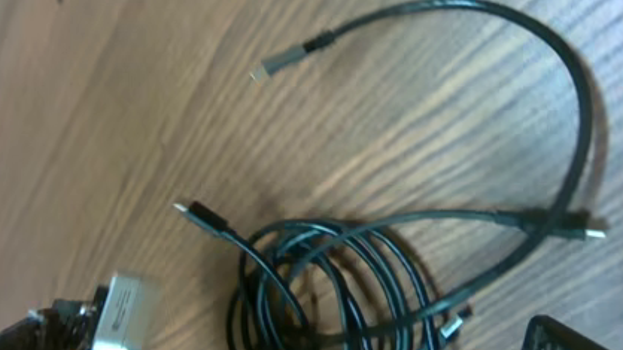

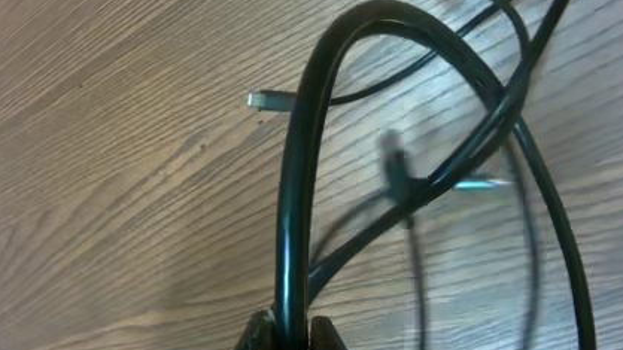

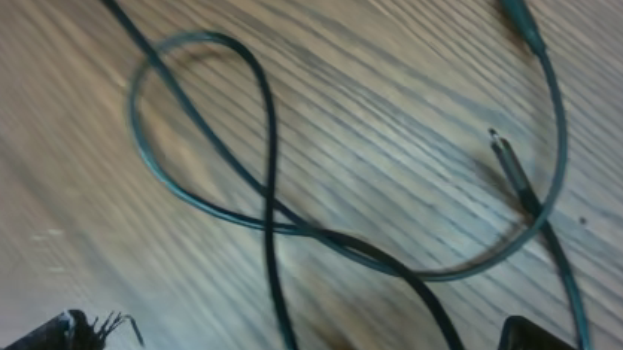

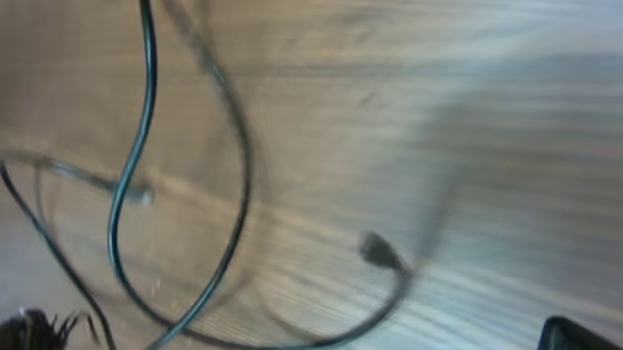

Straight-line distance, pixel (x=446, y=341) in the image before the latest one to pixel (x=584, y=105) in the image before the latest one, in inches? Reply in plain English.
~5.1 in
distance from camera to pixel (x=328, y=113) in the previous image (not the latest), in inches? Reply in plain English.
Estimated at 9.7 in.
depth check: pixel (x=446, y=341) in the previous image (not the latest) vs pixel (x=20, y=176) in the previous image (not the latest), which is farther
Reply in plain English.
That would be pixel (x=20, y=176) in the previous image (not the latest).
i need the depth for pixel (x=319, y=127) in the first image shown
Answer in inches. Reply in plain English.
About 10.7 in.
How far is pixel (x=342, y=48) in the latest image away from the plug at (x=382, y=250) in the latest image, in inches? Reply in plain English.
My estimate is 4.5 in.
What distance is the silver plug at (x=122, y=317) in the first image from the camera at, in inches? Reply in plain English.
It's roughly 9.0 in from the lens.
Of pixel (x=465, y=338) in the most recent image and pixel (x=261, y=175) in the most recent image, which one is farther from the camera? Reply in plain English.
Pixel (x=261, y=175) in the most recent image, by depth.
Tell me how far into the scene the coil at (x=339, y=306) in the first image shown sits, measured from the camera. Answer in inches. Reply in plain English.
About 10.4 in from the camera.
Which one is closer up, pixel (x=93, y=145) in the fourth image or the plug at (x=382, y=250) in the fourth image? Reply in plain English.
the plug at (x=382, y=250) in the fourth image
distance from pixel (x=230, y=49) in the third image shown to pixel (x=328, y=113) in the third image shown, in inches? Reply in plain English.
I'd say 2.6 in.
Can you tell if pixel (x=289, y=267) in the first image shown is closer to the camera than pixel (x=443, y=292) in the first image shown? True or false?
False.
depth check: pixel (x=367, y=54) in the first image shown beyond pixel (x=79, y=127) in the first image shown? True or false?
False.
